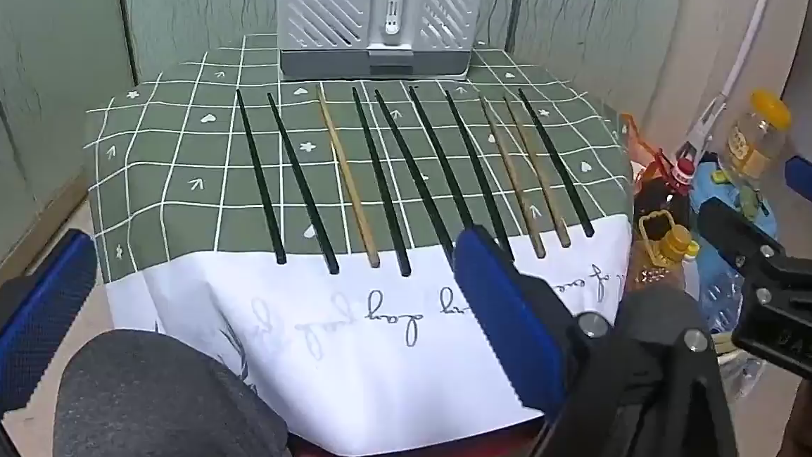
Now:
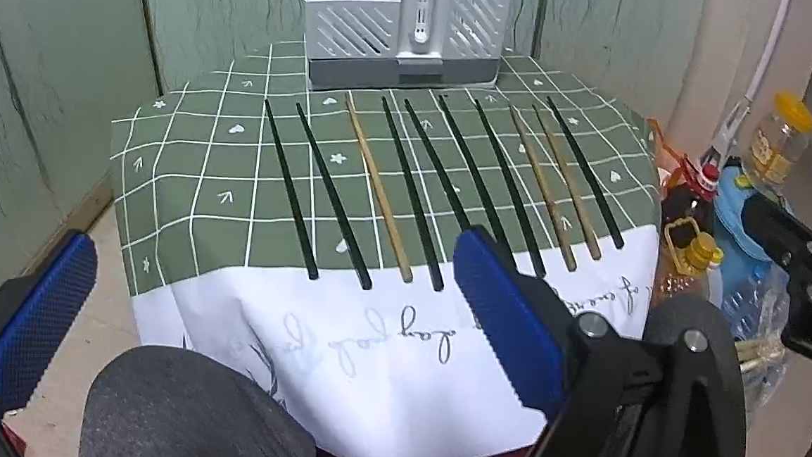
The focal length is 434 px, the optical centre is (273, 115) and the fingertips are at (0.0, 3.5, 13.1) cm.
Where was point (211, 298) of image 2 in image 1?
[181, 283]
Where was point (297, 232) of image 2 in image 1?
[266, 217]
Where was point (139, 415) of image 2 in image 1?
[110, 397]
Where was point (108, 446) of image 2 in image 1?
[81, 428]
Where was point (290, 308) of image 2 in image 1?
[259, 291]
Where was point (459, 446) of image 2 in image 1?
[431, 430]
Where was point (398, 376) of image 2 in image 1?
[366, 359]
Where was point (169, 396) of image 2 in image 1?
[140, 378]
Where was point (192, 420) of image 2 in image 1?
[163, 402]
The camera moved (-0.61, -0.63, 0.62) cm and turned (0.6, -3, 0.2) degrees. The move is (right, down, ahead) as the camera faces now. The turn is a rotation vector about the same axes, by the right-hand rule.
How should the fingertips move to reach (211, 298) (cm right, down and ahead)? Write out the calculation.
In image 1: (181, 283)
Lens distortion: too large to triangulate
Depth ≈ 29.6 cm
Right of the camera ≈ -4.6 cm
Down from the camera ≈ 13.5 cm
Offset = (right, down, depth) − fingertips = (-4.6, 13.5, 29.6) − (0.0, 3.5, 13.1) = (-4.6, 10.0, 16.5) cm
Between the fingers? no
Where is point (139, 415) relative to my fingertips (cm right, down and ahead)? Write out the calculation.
In image 1: (110, 397)
Lens distortion: too large to triangulate
Depth ≈ 18.8 cm
Right of the camera ≈ -7.4 cm
Down from the camera ≈ 16.5 cm
Offset = (right, down, depth) − fingertips = (-7.4, 16.5, 18.8) − (0.0, 3.5, 13.1) = (-7.4, 13.0, 5.7) cm
Between the fingers? no
